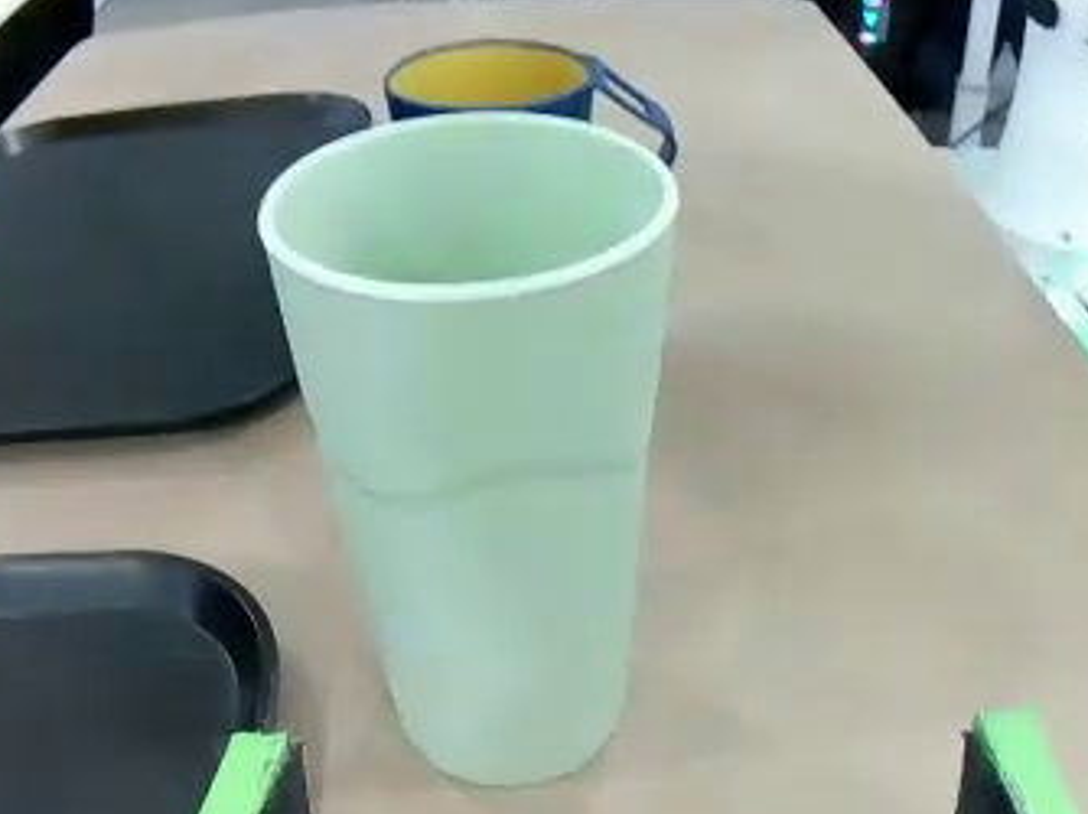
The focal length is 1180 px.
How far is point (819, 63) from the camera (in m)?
0.778
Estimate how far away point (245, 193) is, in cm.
60.0
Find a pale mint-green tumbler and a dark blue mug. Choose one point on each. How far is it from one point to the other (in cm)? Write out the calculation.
Pale mint-green tumbler: at (493, 577), depth ≈ 25.2 cm
Dark blue mug: at (493, 73), depth ≈ 45.5 cm
Difference across the image ≈ 17.6 cm
Depth difference = 45.5 - 25.2 = 20.3 cm
Distance = √(difference across the image² + depth difference²) = √(17.6² + 20.3²) = 26.9 cm
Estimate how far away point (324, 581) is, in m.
0.371
